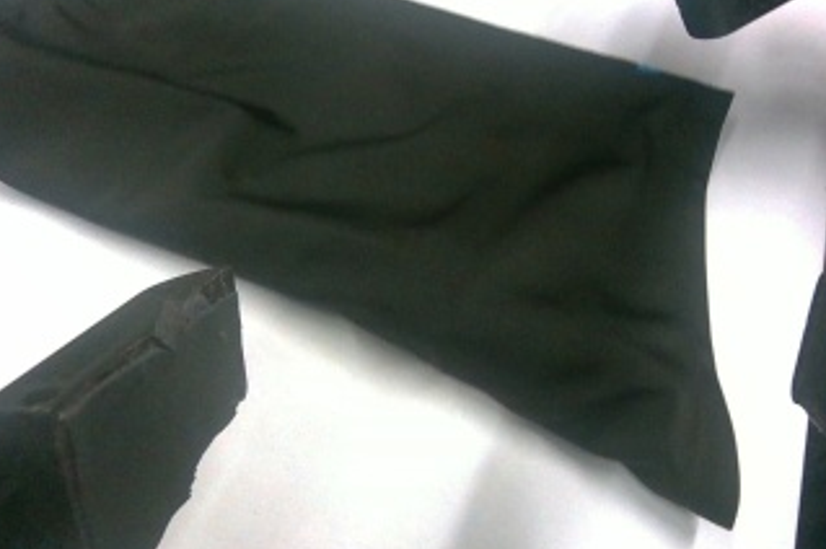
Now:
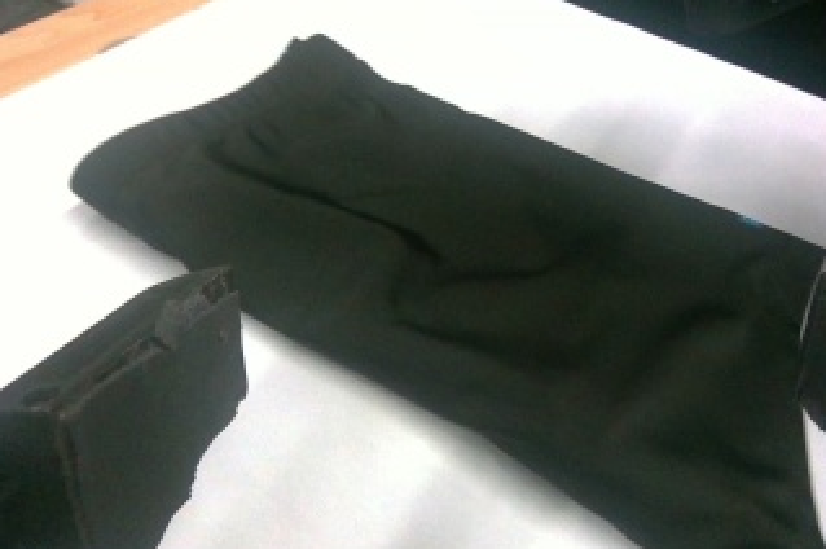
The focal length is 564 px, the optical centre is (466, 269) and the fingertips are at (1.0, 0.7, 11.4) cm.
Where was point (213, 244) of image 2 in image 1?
[8, 131]
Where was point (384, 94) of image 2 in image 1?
out of view
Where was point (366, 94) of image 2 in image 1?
out of view
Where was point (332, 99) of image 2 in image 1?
out of view
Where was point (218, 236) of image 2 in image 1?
[14, 122]
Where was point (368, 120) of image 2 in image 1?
out of view
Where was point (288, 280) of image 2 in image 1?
[103, 164]
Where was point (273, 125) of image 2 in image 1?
out of view
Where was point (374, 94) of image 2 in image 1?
out of view
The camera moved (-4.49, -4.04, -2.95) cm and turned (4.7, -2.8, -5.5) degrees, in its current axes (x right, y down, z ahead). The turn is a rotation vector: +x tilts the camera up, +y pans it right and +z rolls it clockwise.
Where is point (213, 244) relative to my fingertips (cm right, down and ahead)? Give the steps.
Match in image 1: (8, 131)
Lens distortion: small
With the camera's turn undone = (8, 131) rotated by (-4.7, 2.8, 5.5) degrees = (72, 144)
Parallax in x = 72 - 213 = -141 px
Pixels from centre = 72 - 466 = -394 px
Depth = (focal length * move right - pixels from centre * move ahead) / parallax = (564 * (-4.49) - (-394) * (-2.95)) / (-141) = (-2532.36 - 1162.3) / (-141) = -3694.66 / (-141) = 26.2 cm
Right of the camera = (x - centre x) * depth / focal length = (213 - 466) * 26.2 / 564 = -11.8 cm
Down from the camera = (y - centre y) * depth / focal length = (244 - 269) * 26.2 / 564 = -1.2 cm
Offset = (right, down, depth) - fingertips = (-11.8, -1.2, 26.2) - (1.0, 0.7, 11.4) = (-12.8, -1.9, 14.8) cm
Between the fingers? no
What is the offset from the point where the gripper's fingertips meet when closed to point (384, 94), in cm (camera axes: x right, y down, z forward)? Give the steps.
Match in image 1: out of view, so can't triangulate
Estimated depth ~ 34.3 cm
Right of the camera = (x - centre x) * depth / focal length = (384 - 466) * 34.3 / 564 = -5.0 cm
Down from the camera = (y - centre y) * depth / focal length = (94 - 269) * 34.3 / 564 = -10.6 cm
Offset = (right, down, depth) - fingertips = (-5.0, -10.6, 34.3) - (1.0, 0.7, 11.4) = (-6.0, -11.3, 22.9) cm
Between the fingers? no
